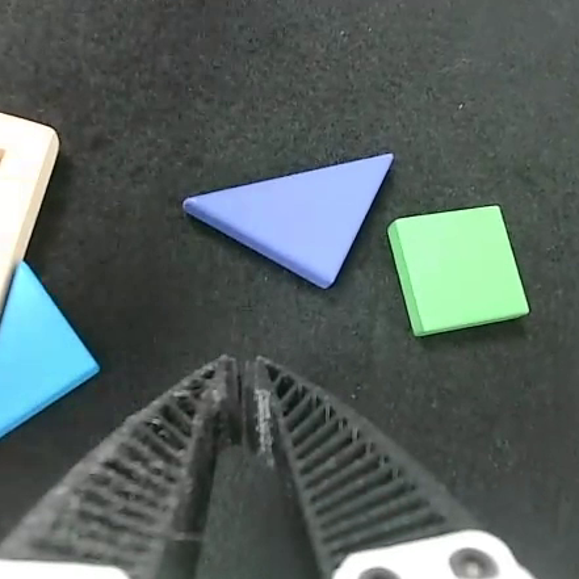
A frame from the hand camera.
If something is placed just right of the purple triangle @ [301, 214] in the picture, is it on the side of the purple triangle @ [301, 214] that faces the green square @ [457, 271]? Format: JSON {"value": "yes"}
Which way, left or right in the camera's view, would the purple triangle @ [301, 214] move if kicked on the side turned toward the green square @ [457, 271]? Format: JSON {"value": "left"}
